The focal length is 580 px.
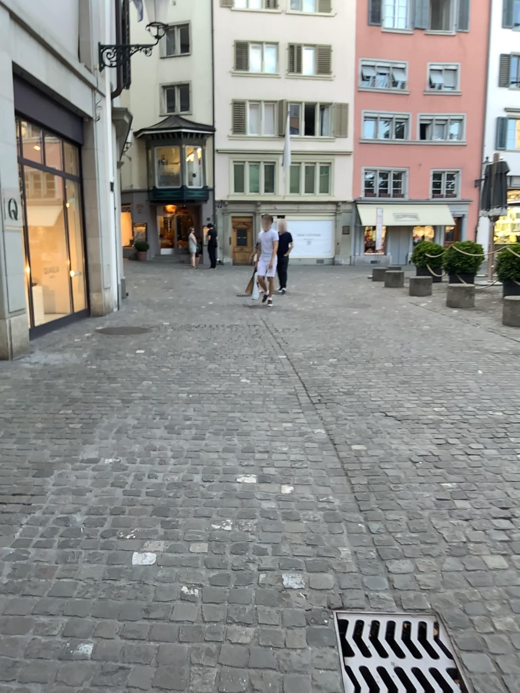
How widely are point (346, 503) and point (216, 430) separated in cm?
129

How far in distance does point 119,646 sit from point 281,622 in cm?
55

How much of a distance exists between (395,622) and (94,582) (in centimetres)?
113

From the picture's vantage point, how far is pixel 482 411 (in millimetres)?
4332

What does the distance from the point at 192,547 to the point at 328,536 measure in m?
0.61

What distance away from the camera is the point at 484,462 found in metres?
3.38

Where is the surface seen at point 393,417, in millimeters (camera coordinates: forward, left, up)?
(4258, -981, -572)

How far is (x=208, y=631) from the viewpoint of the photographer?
198 cm

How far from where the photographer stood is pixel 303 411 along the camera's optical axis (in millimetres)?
4395

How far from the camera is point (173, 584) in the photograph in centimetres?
222

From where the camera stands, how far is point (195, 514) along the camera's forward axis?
277 centimetres

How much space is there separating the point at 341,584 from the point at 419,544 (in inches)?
18.8

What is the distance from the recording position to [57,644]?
1884 mm

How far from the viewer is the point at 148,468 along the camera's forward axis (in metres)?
3.29

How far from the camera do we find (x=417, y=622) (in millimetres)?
2076

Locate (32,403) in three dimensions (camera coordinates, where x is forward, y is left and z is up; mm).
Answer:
(4422, 1724, -491)

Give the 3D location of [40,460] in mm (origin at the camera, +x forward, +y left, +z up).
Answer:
(3373, 1268, -705)
